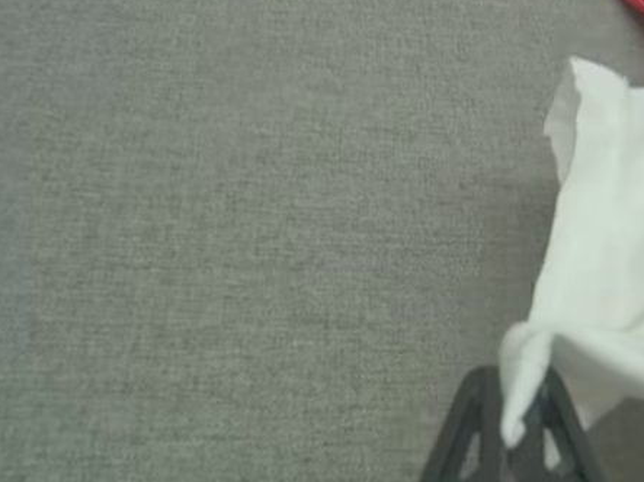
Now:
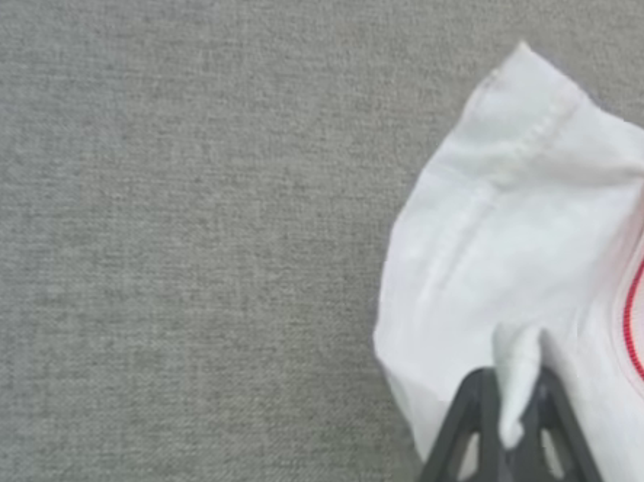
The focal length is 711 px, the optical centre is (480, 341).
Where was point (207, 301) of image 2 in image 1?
hidden
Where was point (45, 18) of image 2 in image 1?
[373, 190]
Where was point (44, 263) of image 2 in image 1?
[404, 430]
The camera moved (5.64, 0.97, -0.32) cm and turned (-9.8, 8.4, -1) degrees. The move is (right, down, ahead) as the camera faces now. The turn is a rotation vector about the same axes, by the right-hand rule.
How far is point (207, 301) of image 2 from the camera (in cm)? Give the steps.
Match in image 1: hidden, so can't triangulate
Estimated depth ≈ 16.1 cm
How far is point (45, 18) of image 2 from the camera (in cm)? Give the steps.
Match in image 1: (373, 190)
Lens distortion: too large to triangulate
Estimated depth ≈ 17.8 cm
